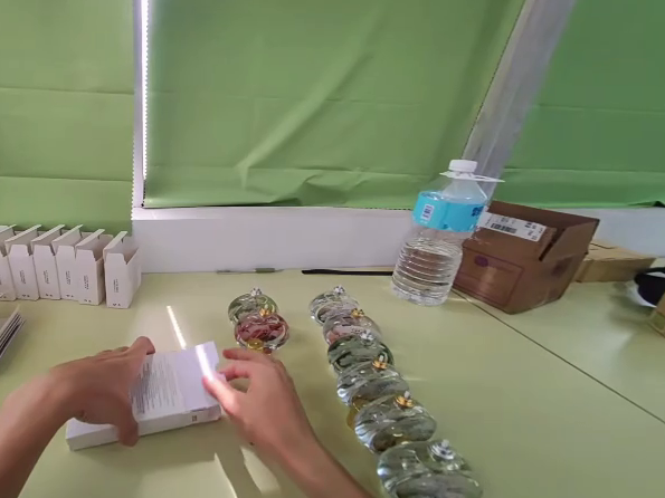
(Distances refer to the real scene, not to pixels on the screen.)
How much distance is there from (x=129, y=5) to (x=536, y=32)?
70.5 cm

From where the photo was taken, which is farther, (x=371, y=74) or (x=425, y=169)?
(x=425, y=169)

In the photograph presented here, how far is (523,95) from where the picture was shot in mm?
764

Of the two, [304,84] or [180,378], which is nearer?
[180,378]

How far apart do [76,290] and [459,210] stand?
0.604m

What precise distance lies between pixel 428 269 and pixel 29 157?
2.319 ft

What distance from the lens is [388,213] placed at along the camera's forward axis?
2.574ft

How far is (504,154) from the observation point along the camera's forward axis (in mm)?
860

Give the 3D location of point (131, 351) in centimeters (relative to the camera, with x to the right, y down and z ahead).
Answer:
(-19.4, 13.8, 33.4)

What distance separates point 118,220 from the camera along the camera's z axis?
1.684 feet

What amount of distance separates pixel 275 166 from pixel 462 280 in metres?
0.435

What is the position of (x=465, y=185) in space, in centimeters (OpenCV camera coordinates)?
(18.5, -12.9, 59.5)

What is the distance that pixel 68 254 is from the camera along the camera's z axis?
44.3cm

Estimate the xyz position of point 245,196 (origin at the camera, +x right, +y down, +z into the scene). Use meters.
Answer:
(-0.171, -0.139, 0.703)

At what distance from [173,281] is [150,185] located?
248 millimetres

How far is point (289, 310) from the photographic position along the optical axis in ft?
1.942

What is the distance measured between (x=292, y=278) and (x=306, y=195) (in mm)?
229

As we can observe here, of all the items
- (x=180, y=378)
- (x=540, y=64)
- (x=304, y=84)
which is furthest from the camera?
(x=540, y=64)

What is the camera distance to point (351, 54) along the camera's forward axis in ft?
2.051

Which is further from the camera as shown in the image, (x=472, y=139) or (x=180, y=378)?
(x=472, y=139)

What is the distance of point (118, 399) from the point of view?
0.923 ft

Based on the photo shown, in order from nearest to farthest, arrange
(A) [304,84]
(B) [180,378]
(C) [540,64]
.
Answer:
(B) [180,378]
(A) [304,84]
(C) [540,64]

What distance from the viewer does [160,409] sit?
0.346 metres
